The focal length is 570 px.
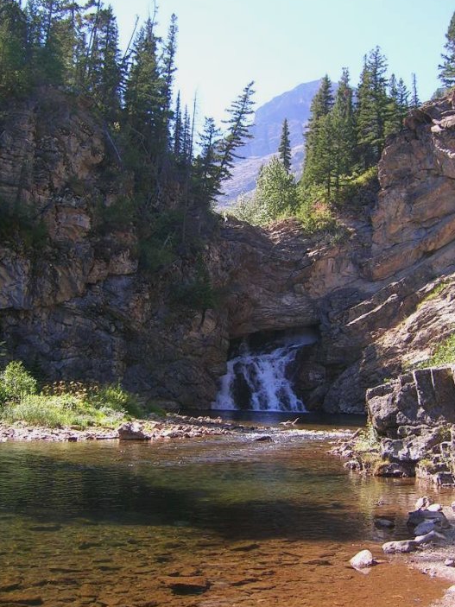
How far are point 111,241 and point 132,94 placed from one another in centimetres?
1765

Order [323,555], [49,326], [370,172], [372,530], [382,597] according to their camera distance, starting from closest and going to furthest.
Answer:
[382,597] → [323,555] → [372,530] → [49,326] → [370,172]

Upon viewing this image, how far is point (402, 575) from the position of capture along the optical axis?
751cm

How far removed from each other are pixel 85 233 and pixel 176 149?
18574mm

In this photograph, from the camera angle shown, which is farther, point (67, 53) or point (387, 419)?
point (67, 53)

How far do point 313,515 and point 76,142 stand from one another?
3905 cm

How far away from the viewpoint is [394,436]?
18257mm

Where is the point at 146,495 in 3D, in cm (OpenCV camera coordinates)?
(-178, 420, 1245)

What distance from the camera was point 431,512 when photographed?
10.6 m

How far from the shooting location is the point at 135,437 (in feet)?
76.0

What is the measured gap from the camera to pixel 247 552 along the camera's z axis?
8600 millimetres

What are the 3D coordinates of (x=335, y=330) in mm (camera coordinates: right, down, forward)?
(9142, 2270, 48167)

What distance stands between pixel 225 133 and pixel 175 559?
53.6 metres

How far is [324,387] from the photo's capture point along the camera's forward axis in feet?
158

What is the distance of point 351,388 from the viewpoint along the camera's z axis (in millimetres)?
45064

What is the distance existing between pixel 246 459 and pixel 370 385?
90.7 feet

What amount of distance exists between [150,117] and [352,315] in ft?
87.4

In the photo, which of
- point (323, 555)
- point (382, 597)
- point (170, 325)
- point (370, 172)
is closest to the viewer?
point (382, 597)

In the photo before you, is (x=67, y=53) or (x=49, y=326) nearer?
(x=49, y=326)

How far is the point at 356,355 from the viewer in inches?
1852

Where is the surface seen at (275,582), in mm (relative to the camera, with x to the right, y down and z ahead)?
(623, 3590, 7296)

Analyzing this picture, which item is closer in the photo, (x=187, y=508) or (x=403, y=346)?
(x=187, y=508)

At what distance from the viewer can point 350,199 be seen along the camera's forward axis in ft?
180
